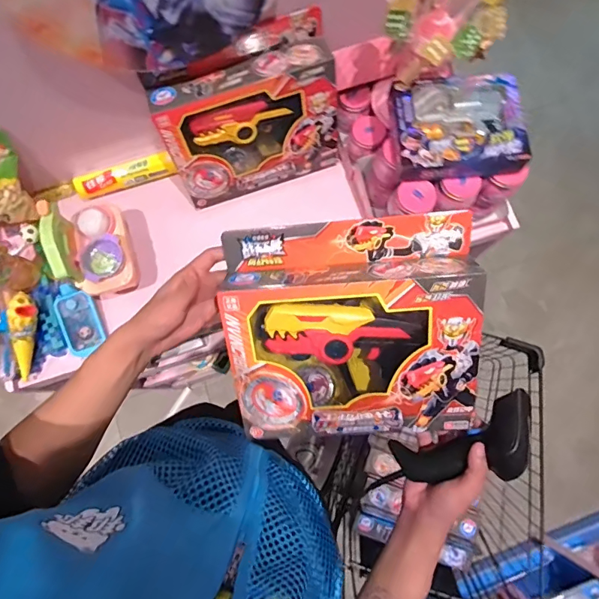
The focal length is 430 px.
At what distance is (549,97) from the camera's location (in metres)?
1.618

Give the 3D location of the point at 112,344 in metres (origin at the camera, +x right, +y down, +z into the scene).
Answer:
(-0.204, 0.049, 0.469)

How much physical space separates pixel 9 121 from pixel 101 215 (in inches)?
9.80

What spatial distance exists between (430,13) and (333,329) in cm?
46.3

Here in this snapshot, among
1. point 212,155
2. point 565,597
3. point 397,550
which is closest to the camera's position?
point 397,550

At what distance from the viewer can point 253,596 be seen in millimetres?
324

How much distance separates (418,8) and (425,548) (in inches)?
27.17

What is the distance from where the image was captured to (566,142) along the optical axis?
5.504ft

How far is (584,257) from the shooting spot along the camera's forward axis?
1.671 meters

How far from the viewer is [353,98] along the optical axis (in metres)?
0.732

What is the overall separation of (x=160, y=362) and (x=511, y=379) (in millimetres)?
836

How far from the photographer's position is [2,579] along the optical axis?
0.244 m

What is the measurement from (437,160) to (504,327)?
4.336 ft

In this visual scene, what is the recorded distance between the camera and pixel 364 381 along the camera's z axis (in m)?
0.547

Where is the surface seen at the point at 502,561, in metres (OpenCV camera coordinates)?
(0.667, 0.859, 1.411)

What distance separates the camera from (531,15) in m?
2.014

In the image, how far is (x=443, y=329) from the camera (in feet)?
1.462

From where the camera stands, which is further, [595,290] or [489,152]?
[595,290]

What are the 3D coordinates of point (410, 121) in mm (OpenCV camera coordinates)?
(156, -249, 602)

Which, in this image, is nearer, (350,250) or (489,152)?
(350,250)

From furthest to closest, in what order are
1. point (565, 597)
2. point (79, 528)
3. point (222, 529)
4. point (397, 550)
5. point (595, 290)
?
point (595, 290), point (565, 597), point (397, 550), point (222, 529), point (79, 528)

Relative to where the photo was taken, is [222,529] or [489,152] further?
[489,152]

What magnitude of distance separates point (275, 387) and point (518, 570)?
1354 millimetres
